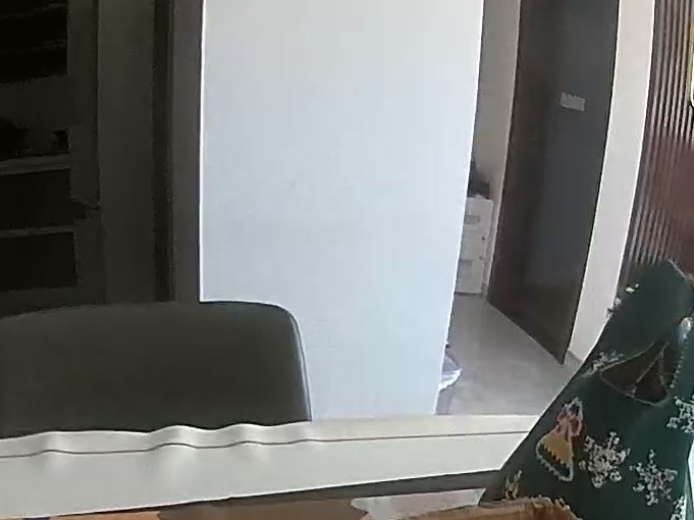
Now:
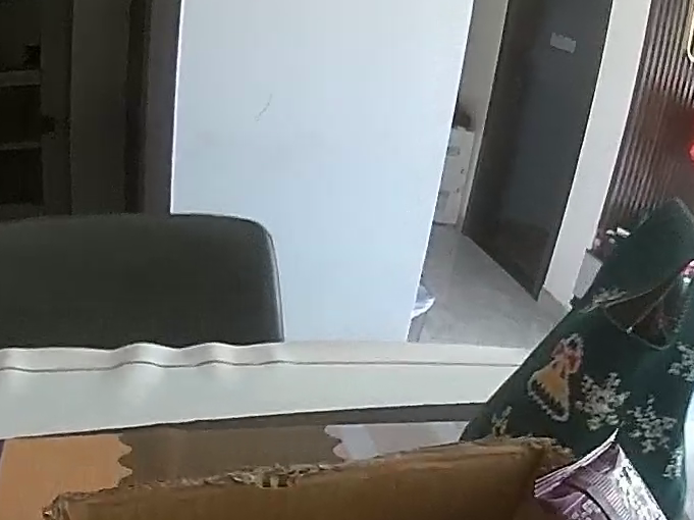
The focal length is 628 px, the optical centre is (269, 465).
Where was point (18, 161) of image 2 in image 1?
[50, 245]
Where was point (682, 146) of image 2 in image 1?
[693, 195]
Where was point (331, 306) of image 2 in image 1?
[360, 382]
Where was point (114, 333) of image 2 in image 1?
[150, 416]
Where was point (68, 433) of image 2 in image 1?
[110, 511]
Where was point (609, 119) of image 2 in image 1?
[621, 175]
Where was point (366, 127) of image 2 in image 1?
[384, 205]
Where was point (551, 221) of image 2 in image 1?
[573, 282]
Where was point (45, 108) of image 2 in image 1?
[75, 193]
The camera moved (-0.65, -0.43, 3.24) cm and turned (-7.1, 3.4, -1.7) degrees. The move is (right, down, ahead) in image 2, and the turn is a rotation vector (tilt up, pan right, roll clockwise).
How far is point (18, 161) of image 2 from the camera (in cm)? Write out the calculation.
Match in image 1: (50, 245)
Lens distortion: too large to triangulate
Depth ≈ 271.2 cm
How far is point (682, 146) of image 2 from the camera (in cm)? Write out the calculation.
Match in image 1: (693, 195)
Lens distortion: too large to triangulate
Depth ≈ 188.8 cm
